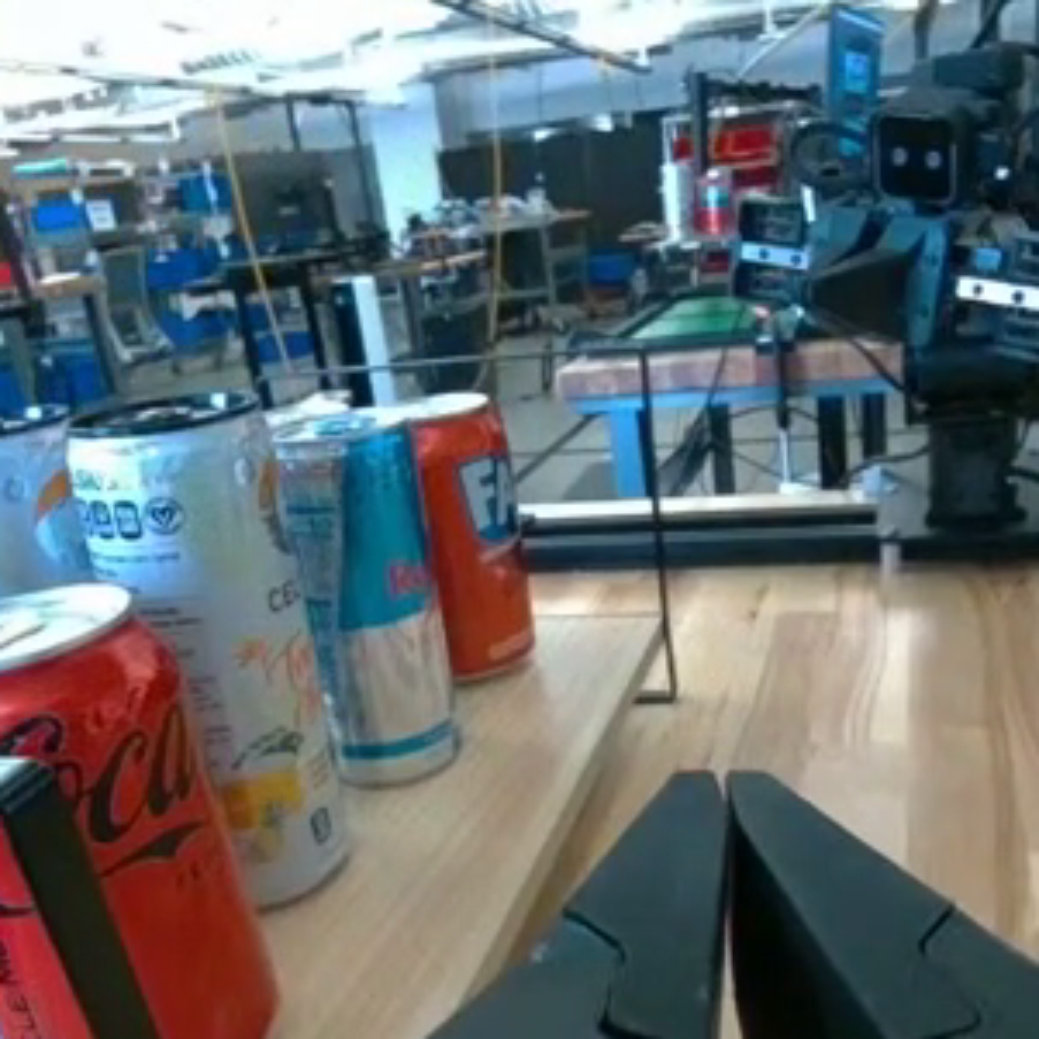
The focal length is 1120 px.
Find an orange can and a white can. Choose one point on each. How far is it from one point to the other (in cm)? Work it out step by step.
Orange can: pixel (460, 443), depth ≈ 47.1 cm
White can: pixel (177, 478), depth ≈ 30.0 cm
Gap across the image ≈ 6.4 cm
Depth gap = 47.1 − 30.0 = 17.1 cm
Distance = √(gap across the image² + depth gap²) = √(6.4² + 17.1²) = 18.3 cm
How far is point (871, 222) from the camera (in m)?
0.55
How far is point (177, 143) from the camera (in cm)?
418.7
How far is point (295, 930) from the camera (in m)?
0.34
